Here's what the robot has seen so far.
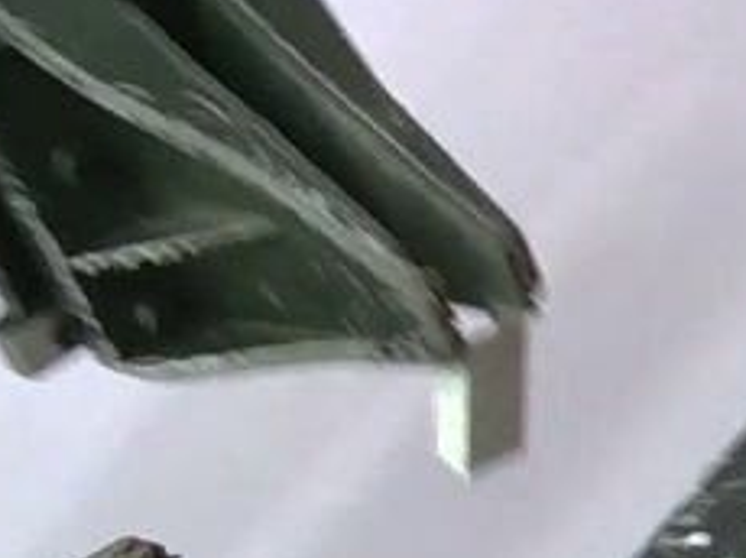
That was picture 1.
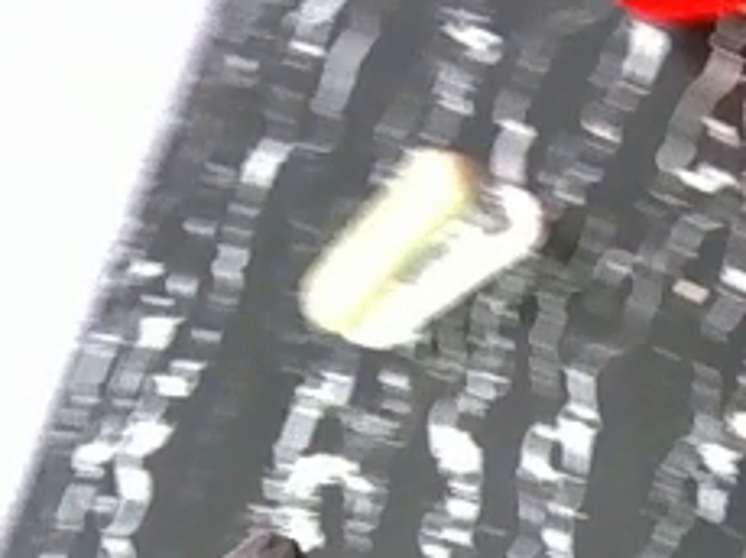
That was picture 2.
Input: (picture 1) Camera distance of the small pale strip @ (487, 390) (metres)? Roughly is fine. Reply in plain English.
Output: The depth is 0.19m.
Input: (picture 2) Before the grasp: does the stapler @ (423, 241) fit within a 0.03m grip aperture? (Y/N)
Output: N.
